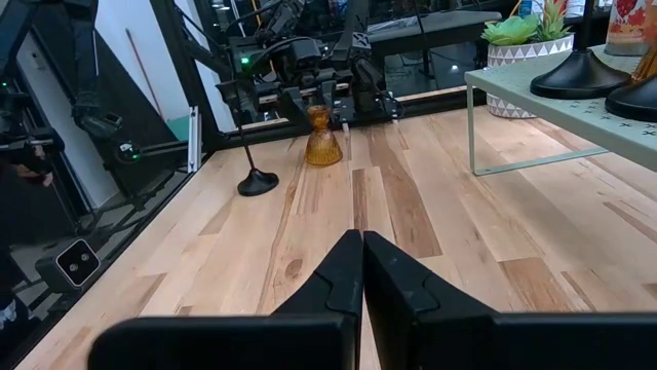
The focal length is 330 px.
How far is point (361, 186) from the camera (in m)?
0.497
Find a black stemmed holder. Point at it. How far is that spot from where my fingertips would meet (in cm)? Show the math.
Where the fingertips would meet: at (368, 242), depth: about 10.9 cm
Black stemmed holder: at (261, 181), depth: about 55.4 cm
Forward = object depth - fingertip depth = 55.4 - 10.9 = 44.5 cm
Right of the fingertips: about -13.5 cm
Down from the fingertips: about -2.6 cm
Total distance = sqrt(forward^2 + right^2 + down^2) = sqrt(44.5^2 + (-13.5)^2 + (-2.6)^2) = 46.6 cm
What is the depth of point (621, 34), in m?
0.338
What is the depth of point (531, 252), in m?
0.315
